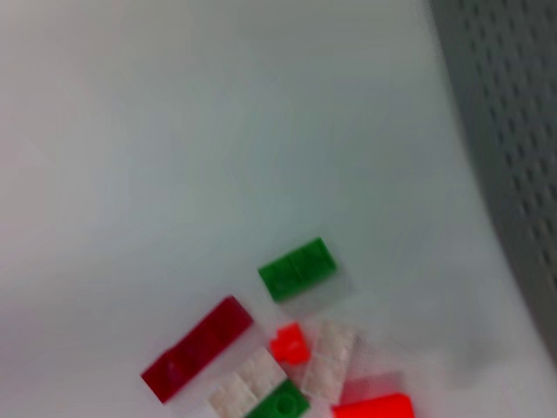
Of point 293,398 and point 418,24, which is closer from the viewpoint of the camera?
point 293,398

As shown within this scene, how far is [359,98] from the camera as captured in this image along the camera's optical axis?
0.859 feet

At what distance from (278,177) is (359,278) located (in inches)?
2.38

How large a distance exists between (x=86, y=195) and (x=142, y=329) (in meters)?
0.07

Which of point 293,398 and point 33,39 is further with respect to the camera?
point 33,39

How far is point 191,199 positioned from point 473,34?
0.463ft

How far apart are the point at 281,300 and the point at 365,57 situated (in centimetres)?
12.9

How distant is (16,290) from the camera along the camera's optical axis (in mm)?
233

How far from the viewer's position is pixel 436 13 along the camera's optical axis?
10.12 inches

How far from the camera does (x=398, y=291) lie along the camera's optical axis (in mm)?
239

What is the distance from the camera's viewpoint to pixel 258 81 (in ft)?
0.86

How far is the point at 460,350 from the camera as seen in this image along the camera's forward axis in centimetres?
23.4

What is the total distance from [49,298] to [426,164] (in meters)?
0.18

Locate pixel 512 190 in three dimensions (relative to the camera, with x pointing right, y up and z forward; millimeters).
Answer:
(94, 9, 220)

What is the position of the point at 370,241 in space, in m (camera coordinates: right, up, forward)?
(0.040, -0.014, 0.244)

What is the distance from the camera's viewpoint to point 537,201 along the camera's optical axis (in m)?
0.20

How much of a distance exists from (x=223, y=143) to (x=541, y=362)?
0.17 metres

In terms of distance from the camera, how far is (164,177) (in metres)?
0.25

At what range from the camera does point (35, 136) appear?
25.1 centimetres

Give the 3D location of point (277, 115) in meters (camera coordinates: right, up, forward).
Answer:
(-0.003, 0.048, 0.258)
